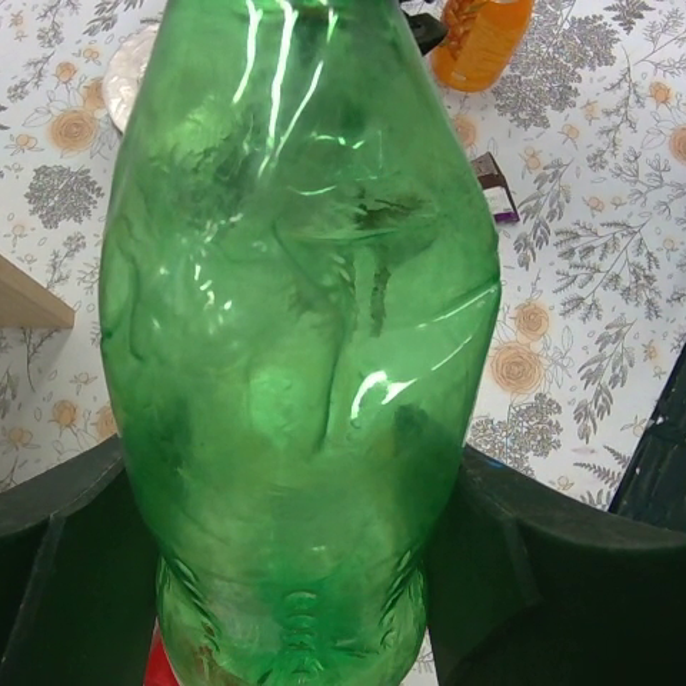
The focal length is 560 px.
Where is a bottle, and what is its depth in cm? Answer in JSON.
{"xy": [300, 272], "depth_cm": 6.5}
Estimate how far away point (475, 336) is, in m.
0.075
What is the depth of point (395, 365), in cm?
6.9
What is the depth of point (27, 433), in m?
0.416
